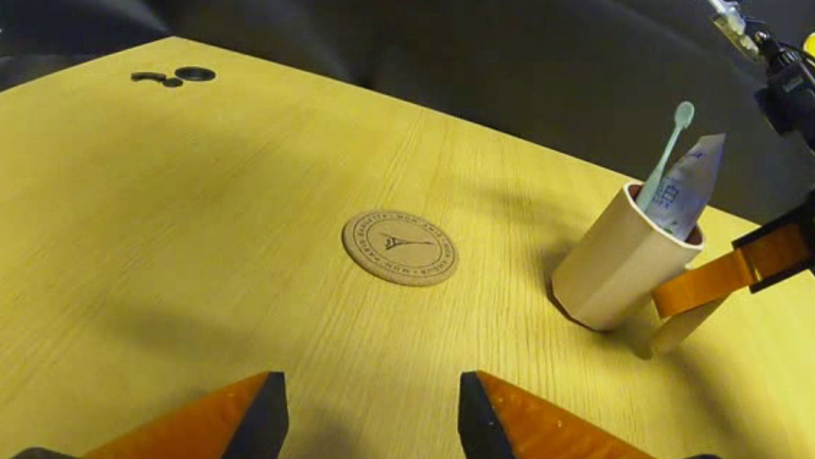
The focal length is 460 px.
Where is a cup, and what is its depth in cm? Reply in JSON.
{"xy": [615, 260], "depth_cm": 27.4}
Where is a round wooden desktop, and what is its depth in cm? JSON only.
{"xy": [38, 267], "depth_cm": 21.7}
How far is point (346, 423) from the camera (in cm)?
19.2
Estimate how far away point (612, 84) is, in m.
0.56
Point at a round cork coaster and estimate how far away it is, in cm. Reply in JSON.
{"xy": [401, 246], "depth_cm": 33.7}
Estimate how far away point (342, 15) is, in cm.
59.2
